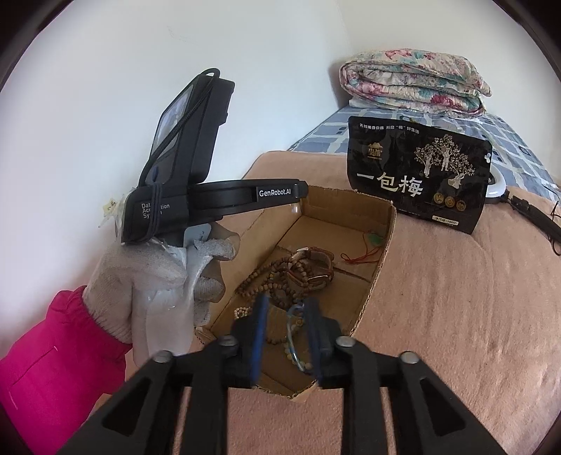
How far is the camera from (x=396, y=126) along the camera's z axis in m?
0.25

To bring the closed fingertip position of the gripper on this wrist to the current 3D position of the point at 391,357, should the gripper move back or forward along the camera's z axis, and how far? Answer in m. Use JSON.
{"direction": "back", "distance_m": 0.060}

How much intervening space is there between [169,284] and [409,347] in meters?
0.24

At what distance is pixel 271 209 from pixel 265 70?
48.9 cm

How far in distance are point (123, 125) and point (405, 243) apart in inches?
19.90

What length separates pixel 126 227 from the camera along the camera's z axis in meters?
0.09

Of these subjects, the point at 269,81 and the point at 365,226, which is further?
the point at 269,81

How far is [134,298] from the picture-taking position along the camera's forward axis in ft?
0.38

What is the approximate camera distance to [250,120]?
507 millimetres

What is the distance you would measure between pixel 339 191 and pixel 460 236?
0.693 ft

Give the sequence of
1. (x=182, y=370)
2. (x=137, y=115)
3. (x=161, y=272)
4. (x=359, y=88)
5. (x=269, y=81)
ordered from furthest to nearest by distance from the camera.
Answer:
(x=359, y=88), (x=269, y=81), (x=137, y=115), (x=161, y=272), (x=182, y=370)

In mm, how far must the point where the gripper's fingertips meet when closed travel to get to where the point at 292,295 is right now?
139

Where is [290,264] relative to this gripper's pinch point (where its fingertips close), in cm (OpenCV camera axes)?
(1.0, -0.9, 14.5)

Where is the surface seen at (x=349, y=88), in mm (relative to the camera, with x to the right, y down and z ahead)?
(317, -724, 785)

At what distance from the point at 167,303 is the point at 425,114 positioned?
1092 millimetres

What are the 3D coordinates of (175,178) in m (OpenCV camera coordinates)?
(-0.058, -0.036, 0.105)

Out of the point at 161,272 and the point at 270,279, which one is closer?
the point at 161,272

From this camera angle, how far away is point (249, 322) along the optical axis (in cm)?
9.2

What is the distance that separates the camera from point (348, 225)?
32.2 cm

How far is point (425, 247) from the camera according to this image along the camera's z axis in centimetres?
26.3

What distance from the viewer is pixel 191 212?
0.12 meters

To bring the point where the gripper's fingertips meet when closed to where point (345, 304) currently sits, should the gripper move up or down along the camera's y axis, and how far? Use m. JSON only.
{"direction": "down", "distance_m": 0.037}

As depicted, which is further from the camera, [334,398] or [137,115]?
[137,115]

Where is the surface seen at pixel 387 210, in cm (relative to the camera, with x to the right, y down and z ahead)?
(14.2, -4.3, 26.2)

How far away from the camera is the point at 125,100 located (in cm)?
24.3

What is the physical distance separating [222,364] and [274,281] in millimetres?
221

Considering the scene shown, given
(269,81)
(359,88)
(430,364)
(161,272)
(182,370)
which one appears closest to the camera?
(182,370)
